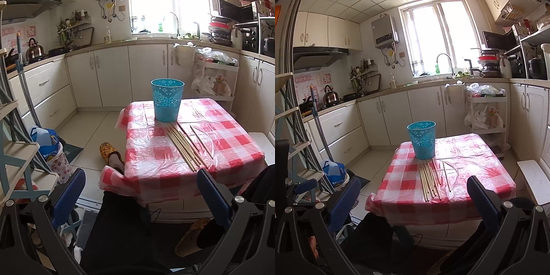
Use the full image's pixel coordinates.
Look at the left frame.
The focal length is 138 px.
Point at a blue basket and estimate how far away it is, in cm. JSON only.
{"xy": [167, 100], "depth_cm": 50.8}
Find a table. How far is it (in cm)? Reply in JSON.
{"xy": [241, 157], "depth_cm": 36.1}
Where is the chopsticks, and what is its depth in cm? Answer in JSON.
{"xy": [183, 144], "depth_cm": 44.9}
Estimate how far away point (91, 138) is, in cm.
122.6
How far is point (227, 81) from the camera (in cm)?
107.6
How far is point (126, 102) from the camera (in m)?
1.505
